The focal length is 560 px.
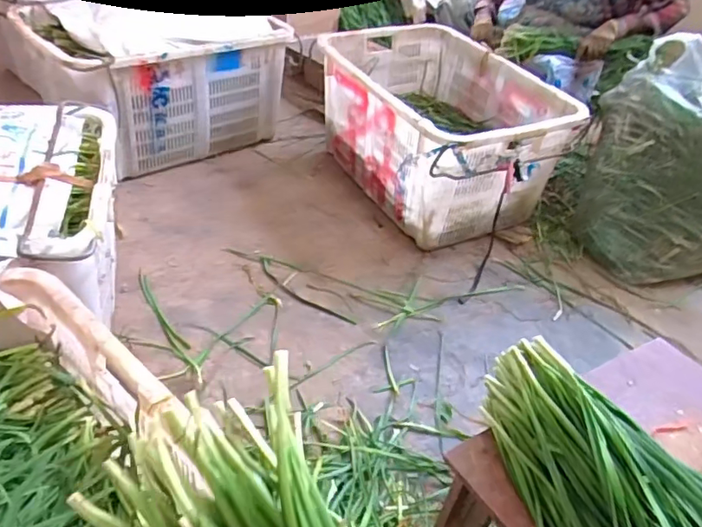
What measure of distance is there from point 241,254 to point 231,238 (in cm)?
7.4

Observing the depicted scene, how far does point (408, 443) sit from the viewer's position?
3.365 feet

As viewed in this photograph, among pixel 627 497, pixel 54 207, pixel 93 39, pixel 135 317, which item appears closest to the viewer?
pixel 627 497

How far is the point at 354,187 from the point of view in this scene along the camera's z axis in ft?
5.517

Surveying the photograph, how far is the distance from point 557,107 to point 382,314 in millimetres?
712

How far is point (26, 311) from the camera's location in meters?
0.732

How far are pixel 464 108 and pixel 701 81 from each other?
66.6 centimetres

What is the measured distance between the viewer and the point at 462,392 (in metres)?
1.135

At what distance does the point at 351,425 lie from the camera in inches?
40.40

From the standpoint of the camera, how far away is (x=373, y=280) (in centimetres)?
137.4

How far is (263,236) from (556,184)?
971mm

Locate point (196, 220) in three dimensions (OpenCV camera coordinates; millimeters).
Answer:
(-409, -113, 1472)

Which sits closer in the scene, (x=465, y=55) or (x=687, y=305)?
(x=687, y=305)

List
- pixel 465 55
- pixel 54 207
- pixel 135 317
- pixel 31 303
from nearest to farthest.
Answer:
1. pixel 31 303
2. pixel 54 207
3. pixel 135 317
4. pixel 465 55

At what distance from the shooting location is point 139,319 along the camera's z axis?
1.178 metres

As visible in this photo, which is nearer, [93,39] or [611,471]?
[611,471]

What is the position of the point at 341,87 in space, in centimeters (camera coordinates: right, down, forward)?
(-2.8, -49.9, 158.1)

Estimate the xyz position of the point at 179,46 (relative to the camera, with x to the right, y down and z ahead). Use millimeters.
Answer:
(-447, -566, 1452)

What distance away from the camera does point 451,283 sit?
1.394m

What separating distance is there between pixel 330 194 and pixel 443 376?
2.297 feet

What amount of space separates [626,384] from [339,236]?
0.855 m

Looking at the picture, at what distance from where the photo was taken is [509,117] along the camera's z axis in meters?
1.599
